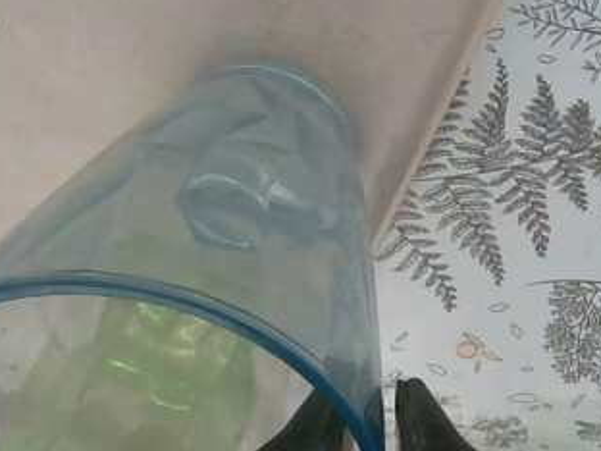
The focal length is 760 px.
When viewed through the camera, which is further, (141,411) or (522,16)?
(522,16)

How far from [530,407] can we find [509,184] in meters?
0.10

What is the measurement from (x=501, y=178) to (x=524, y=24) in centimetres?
4.8

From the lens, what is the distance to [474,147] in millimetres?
236

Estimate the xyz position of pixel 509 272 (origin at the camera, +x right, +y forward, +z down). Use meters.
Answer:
(0.072, 0.255, 0.016)

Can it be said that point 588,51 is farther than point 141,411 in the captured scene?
Yes

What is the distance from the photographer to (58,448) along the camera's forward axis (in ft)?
0.53

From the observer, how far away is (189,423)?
177 mm

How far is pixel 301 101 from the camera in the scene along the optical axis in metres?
0.23

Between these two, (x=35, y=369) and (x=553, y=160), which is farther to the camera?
(x=553, y=160)

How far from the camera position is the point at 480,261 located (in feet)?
0.83

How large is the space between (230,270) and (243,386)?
0.07 m

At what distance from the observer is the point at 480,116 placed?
231 millimetres

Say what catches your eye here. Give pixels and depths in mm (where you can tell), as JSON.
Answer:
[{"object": "pale pink tray", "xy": [52, 27], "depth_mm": 234}, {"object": "tall blue glass", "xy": [207, 278]}]

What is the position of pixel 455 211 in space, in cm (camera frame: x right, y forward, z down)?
(5.1, 24.7, -0.5)

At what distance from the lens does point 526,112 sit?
229mm

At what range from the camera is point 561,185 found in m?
0.24

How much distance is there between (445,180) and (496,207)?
0.063 ft
